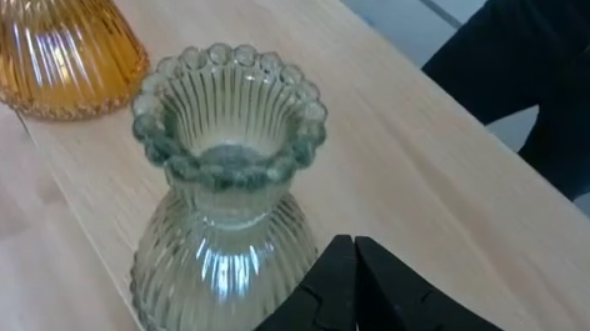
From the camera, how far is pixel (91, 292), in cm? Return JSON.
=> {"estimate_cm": 28.1}
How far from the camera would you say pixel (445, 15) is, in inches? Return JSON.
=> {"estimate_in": 81.8}
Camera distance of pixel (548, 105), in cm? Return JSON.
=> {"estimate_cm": 51.3}
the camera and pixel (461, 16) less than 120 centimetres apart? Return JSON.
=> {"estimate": false}
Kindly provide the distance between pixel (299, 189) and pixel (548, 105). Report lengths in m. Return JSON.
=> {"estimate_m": 0.477}
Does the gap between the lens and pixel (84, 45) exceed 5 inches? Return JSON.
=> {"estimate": true}
